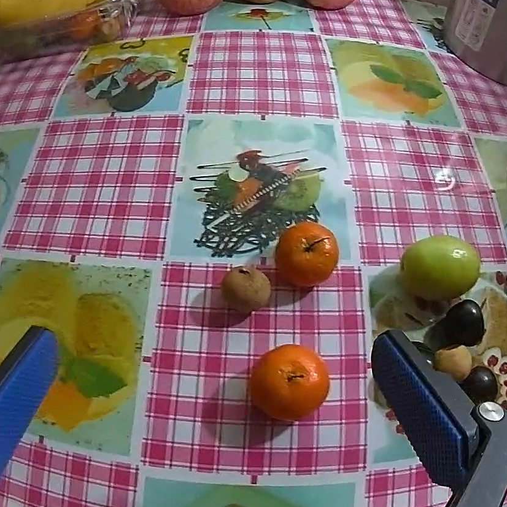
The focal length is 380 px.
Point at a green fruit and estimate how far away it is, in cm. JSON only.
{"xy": [439, 267], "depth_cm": 18.2}
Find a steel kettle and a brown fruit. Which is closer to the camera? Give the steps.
Steel kettle: at (487, 6), depth ~ 25.6 cm
Brown fruit: at (244, 286), depth ~ 19.9 cm
Depths: 19.9 < 25.6
Closer: brown fruit
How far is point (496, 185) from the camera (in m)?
0.24
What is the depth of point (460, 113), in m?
0.28
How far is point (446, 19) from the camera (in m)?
0.33
